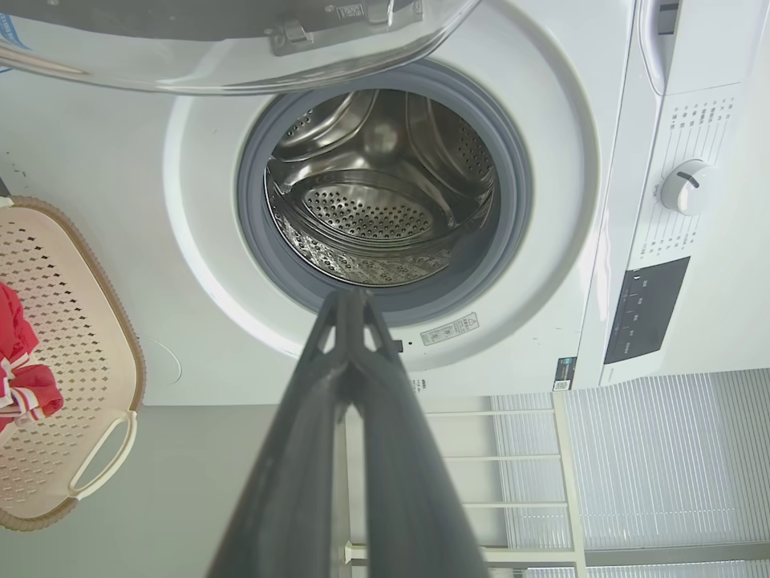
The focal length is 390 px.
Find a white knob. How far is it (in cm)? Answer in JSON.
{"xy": [689, 187], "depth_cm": 40.5}
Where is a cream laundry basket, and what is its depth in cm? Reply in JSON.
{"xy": [15, 235], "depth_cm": 43.5}
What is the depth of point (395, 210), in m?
0.832
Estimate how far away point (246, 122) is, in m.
0.434
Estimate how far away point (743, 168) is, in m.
0.427
